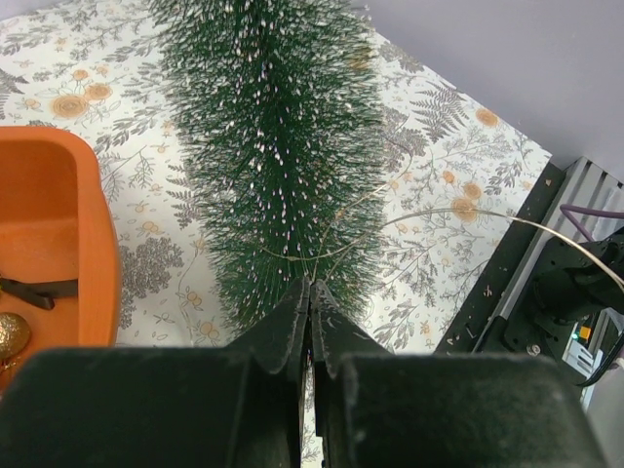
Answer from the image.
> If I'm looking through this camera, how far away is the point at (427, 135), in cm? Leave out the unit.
58.6
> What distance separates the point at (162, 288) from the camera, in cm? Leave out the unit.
38.5
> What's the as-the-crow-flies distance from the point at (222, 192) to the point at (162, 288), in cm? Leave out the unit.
22.8
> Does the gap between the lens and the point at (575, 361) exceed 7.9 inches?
yes
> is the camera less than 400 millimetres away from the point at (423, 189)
no
